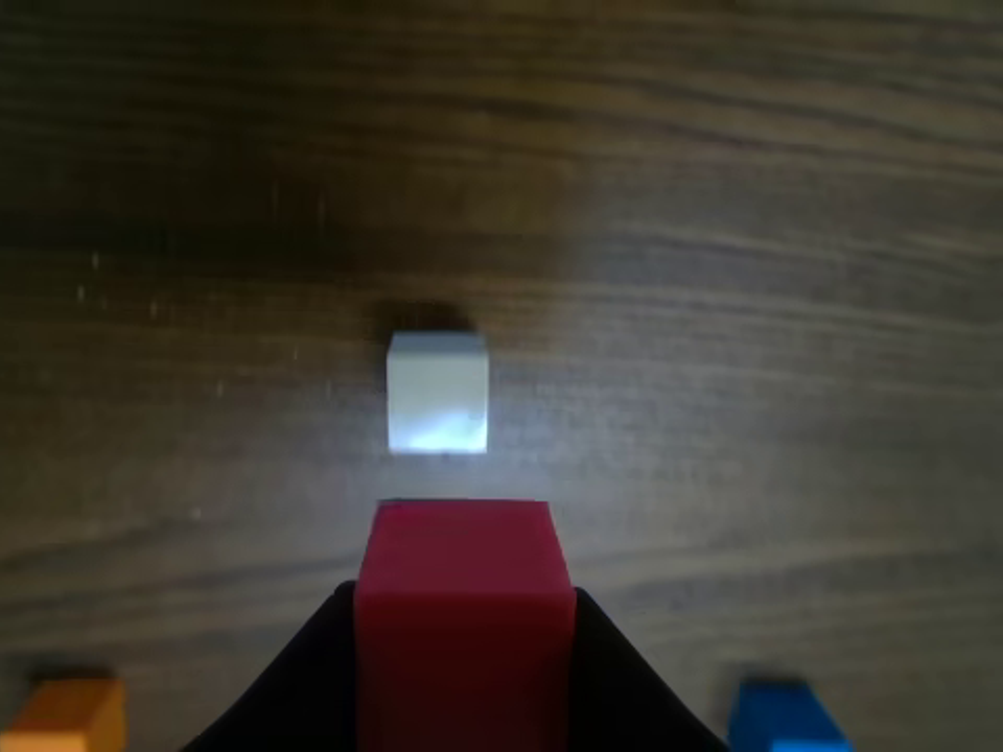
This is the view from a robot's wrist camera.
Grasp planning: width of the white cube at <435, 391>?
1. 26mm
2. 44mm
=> 1
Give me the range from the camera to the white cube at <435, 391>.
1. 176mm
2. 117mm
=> 1
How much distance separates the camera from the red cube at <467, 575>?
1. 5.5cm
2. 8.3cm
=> 2
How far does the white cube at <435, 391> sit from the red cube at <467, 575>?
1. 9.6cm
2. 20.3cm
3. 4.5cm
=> 1
